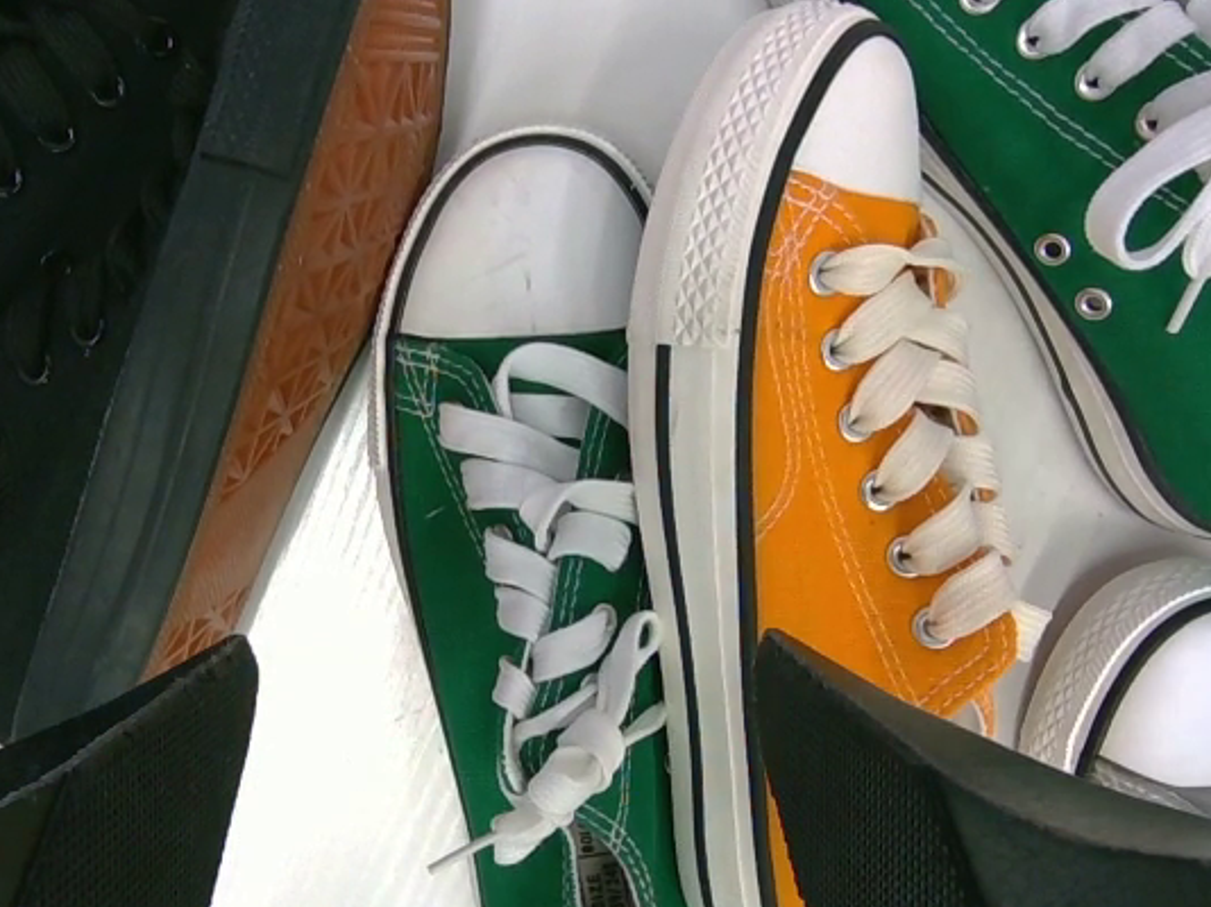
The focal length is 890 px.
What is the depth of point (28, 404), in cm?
21.4
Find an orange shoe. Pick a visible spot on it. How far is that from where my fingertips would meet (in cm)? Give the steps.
Where the fingertips would meet: pixel (497, 652), depth ≈ 14.9 cm
Orange shoe: pixel (819, 481), depth ≈ 18.3 cm
Forward = object depth - fingertip depth = 18.3 - 14.9 = 3.4 cm
Right of the fingertips ≈ 6.6 cm
Down from the fingertips ≈ -3.1 cm
Distance = √(forward² + right² + down²) = √(3.4² + 6.6² + (-3.1)²) = 8.0 cm
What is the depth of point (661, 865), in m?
0.220
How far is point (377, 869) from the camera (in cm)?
28.5
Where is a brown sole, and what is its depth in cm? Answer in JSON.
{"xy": [370, 168], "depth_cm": 19.6}
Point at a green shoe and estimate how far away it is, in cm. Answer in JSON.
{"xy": [502, 447], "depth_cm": 21.7}
